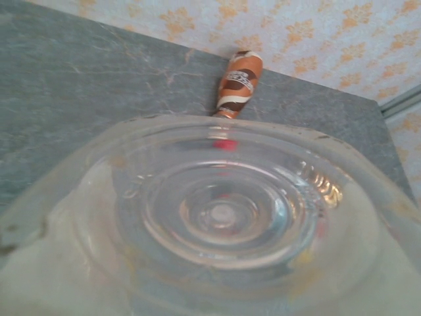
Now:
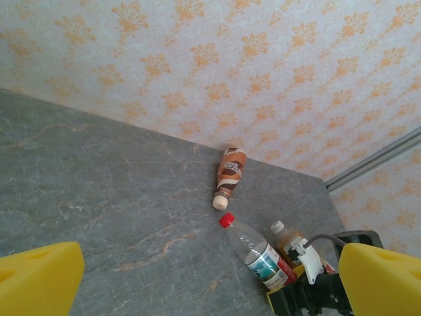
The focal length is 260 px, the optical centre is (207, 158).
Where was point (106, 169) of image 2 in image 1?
[40, 81]
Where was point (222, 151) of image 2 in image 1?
[229, 58]
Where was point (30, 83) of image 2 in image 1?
out of view
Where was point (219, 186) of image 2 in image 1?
[218, 106]
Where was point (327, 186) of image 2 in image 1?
[382, 111]
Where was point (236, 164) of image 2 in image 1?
[245, 74]
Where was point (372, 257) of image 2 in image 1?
on the gripper
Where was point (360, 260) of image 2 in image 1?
on the gripper
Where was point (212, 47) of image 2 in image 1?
out of view
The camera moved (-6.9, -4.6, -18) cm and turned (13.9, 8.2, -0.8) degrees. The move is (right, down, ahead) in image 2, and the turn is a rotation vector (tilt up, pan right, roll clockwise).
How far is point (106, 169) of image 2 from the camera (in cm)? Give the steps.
In image 1: (40, 81)
Lens distortion: small
With the camera's turn undone = (40, 81) rotated by (-13.9, -8.2, 0.8) degrees = (-8, 139)
Parallax in x = -8 - 106 = -114 px
Pixels from centre = -8 - 207 = -215 px
Depth = (focal length * move right - pixels from centre * move ahead) / parallax = (260 * (-6.9) - (-215) * (-18)) / (-114) = (-1794 - 3870) / (-114) = -5664 / (-114) = 49.7 cm
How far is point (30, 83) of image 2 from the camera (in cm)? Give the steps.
In image 1: out of view, so can't triangulate
Depth by eye ≈ 48.6 cm
